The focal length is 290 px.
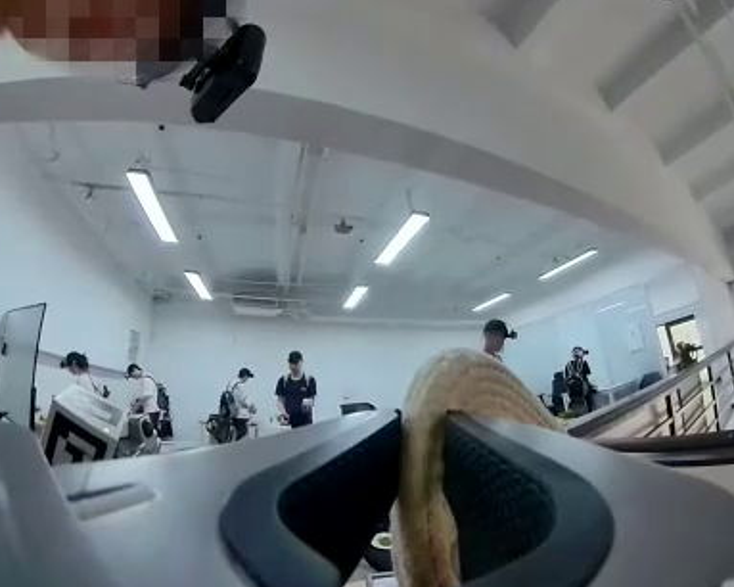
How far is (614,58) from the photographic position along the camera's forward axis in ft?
5.435

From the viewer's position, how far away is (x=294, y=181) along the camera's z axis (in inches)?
126.15

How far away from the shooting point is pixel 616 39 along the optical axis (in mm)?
1471

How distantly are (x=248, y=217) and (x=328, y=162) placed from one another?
1.509 meters

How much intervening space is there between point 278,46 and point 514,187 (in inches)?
49.92

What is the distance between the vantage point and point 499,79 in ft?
4.551

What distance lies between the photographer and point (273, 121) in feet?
3.206

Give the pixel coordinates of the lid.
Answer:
(432, 447)

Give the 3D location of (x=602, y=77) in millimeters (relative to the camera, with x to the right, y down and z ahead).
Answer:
(2325, -2250, 1890)

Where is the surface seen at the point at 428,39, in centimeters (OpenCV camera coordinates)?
(28.2, -143.4, 127.3)

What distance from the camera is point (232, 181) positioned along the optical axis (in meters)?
3.174

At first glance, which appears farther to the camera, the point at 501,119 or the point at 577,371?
the point at 577,371

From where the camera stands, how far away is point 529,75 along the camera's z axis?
1600 mm

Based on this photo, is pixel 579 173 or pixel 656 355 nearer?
pixel 579 173

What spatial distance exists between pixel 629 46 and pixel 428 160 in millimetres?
2824

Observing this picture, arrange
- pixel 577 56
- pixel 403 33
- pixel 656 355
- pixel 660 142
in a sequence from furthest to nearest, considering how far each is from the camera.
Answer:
pixel 656 355 > pixel 660 142 > pixel 577 56 > pixel 403 33

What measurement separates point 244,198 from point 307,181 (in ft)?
2.917

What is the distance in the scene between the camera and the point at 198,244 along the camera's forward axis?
4425 mm
